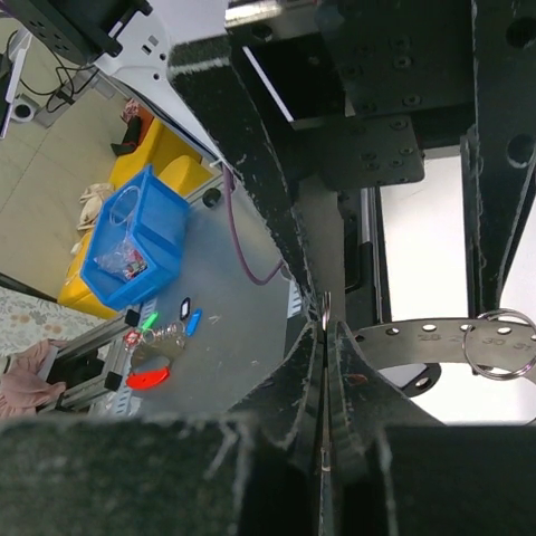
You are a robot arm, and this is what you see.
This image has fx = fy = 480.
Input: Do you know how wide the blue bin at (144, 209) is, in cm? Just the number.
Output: 24.4
